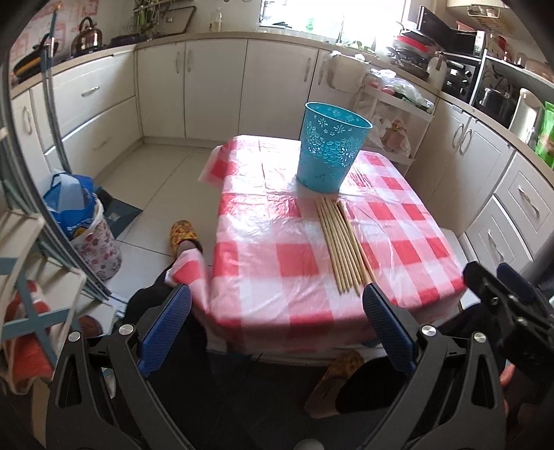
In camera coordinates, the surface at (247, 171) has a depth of 438 mm.
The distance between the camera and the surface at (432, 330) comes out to 61 mm.
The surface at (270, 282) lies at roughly 267 mm from the camera.
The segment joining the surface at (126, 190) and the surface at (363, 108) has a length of 1318 mm.
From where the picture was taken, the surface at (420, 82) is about 796 mm away.
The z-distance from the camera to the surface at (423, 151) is 1011 mm.
